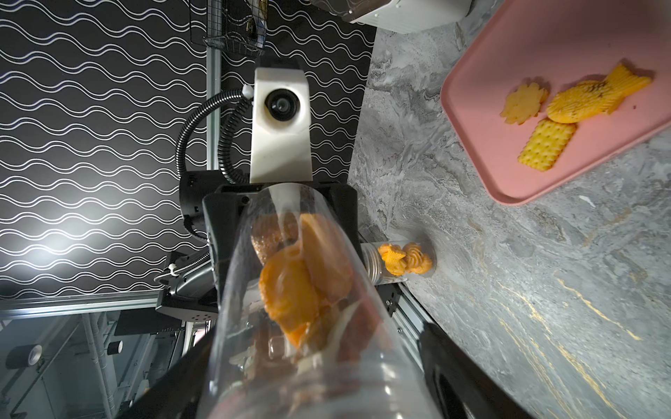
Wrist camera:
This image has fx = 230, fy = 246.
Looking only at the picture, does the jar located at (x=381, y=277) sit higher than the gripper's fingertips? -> Yes.
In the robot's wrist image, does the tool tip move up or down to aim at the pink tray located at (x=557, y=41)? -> Up.
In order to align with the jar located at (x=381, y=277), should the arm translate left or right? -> Right.
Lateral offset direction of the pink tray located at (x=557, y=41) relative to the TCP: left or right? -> Right.
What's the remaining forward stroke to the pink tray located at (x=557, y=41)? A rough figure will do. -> 9 in.
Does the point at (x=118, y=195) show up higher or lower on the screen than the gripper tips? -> Higher.
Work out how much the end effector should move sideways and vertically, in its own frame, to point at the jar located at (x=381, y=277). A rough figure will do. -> Right 3 in, then down 7 in.
